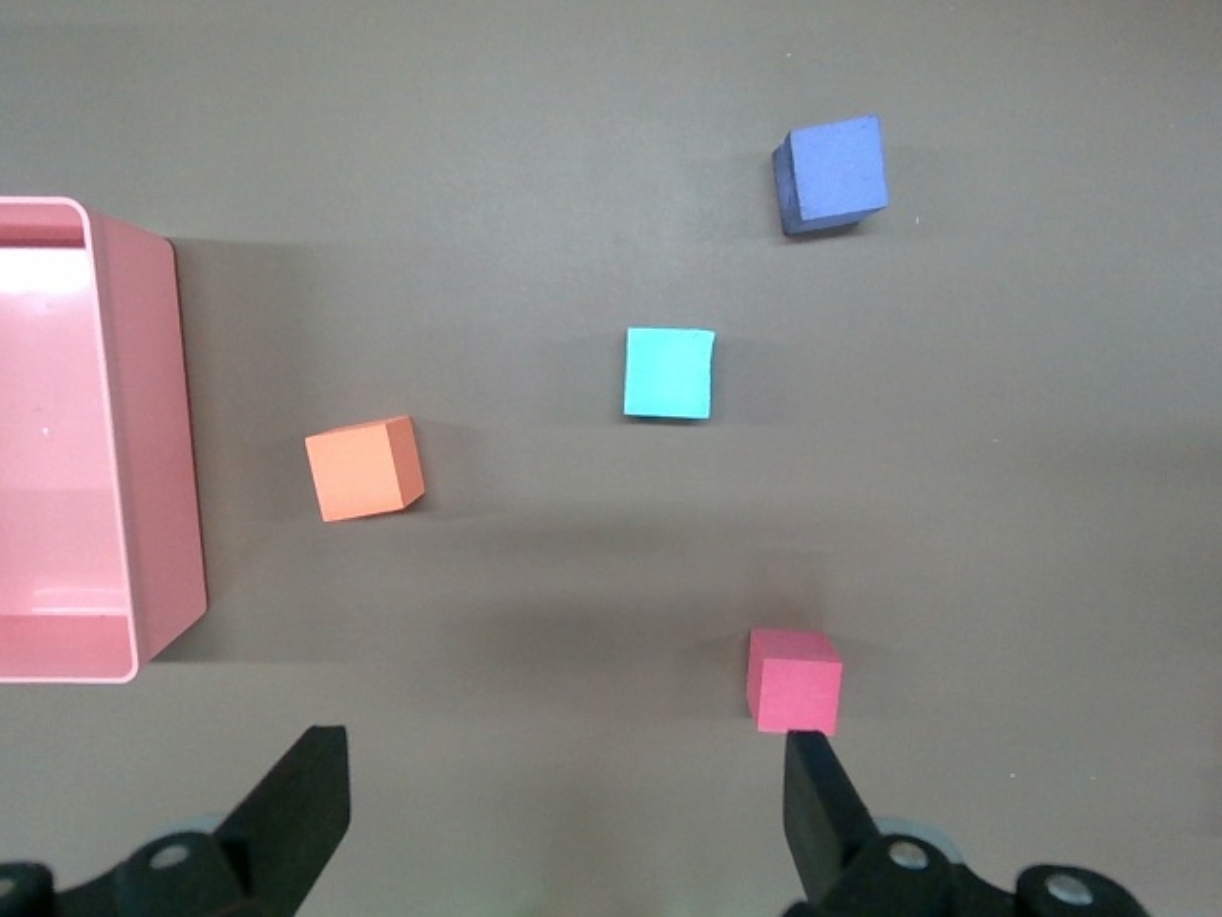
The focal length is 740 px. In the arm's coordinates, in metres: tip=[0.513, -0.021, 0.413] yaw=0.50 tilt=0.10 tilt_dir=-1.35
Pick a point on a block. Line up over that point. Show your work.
Block: at (367, 472)
Where the gripper would land: (619, 446)
Offset right in the picture ≈ -0.174 m
Offset up in the picture ≈ -0.005 m
Picture right, in the arm's axes = (cos(yaw), sin(yaw)) = (cos(0.50), sin(0.50)) = (0.878, 0.479)
Picture up, in the arm's axes = (-sin(yaw), cos(yaw)) = (-0.479, 0.878)
Move = offset right × picture right + offset up × picture up = -0.174 × (0.878, 0.479) + (-0.005) × (-0.479, 0.878) = (-0.150, -0.088) m
New position = tip + move = (0.513, -0.021) + (-0.150, -0.088) = (0.363, -0.109) m
Distance to move = √((-0.150)² + (-0.088)²) = 0.174 m
Already lined up (within 0.02 m)? 0.174 ≥ 0.02, so no
